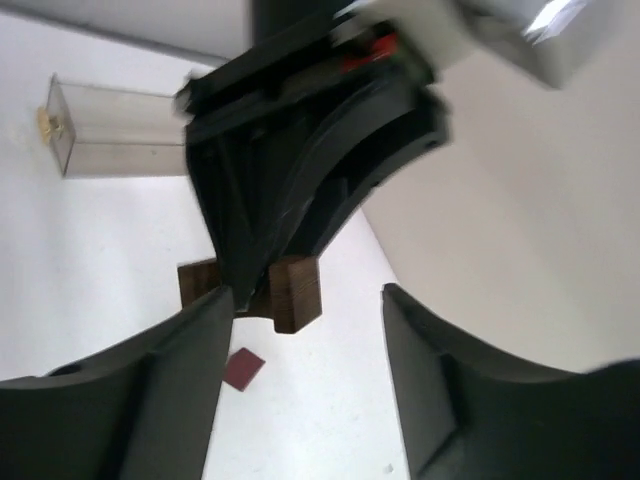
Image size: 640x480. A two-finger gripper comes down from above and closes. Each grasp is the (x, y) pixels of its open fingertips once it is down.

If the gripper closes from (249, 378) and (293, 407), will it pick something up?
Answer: No

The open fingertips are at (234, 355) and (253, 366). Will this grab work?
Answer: No

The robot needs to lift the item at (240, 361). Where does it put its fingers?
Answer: [[221, 349], [261, 382]]

